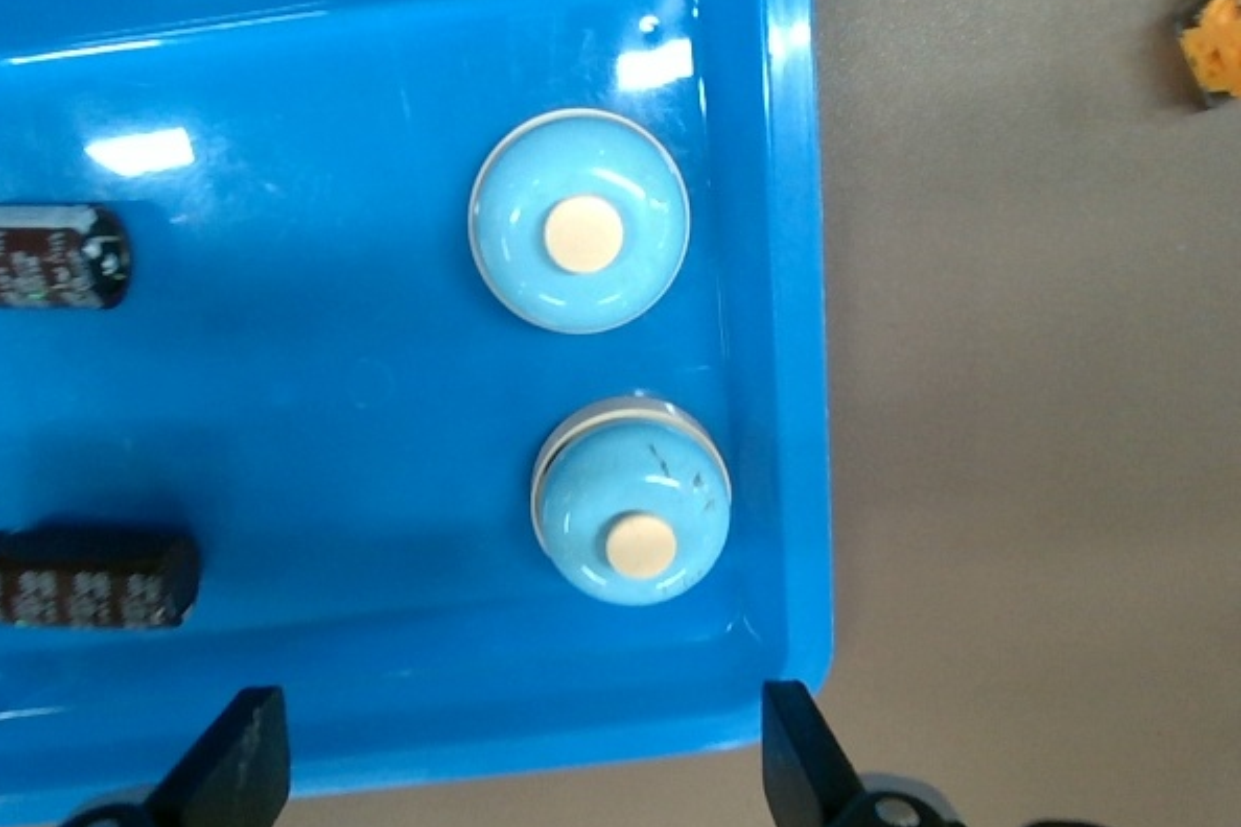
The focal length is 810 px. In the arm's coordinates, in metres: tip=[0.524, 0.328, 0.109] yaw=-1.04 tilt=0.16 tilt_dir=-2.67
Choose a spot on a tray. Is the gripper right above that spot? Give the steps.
Tray: at (283, 82)
Going straight down, the gripper lands at: (540, 533)
Gap right in the image ≈ -0.072 m
Gap up in the image ≈ 0.129 m
Image right, in the arm's axes = (cos(yaw), sin(yaw)) = (cos(-1.04), sin(-1.04)) = (0.506, -0.862)
Image up, in the arm's axes = (-sin(yaw), cos(yaw)) = (0.862, 0.506)
Move = gap right · image right + gap up · image up = -0.072 · (0.506, -0.862) + 0.129 · (0.862, 0.506) = (0.075, 0.127) m
New position = tip + move = (0.524, 0.328) + (0.075, 0.127) = (0.599, 0.455) m
Length of the move = √(0.075² + 0.127²) = 0.147 m
Lined up (within 0.02 m)? 0.147 ≥ 0.02, so no
